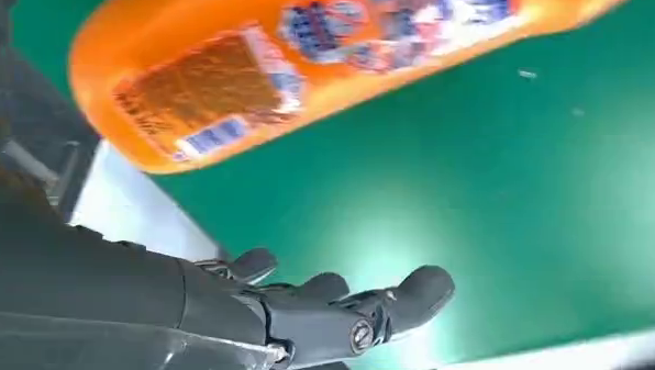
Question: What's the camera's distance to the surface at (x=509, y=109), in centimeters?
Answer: The distance between the lens and the surface at (x=509, y=109) is 30.5 centimeters.

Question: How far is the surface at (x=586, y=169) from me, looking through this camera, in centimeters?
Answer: The distance from the camera to the surface at (x=586, y=169) is 34.0 centimeters.

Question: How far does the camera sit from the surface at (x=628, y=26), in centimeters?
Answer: The distance between the lens and the surface at (x=628, y=26) is 26.2 centimeters.

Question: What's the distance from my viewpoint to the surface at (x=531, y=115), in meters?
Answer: Seen from the camera, the surface at (x=531, y=115) lies at a depth of 0.308 meters.

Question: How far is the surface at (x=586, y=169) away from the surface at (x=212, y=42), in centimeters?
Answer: The distance of the surface at (x=586, y=169) from the surface at (x=212, y=42) is about 28.1 centimeters.

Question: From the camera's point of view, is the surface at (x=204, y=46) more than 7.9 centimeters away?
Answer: Yes

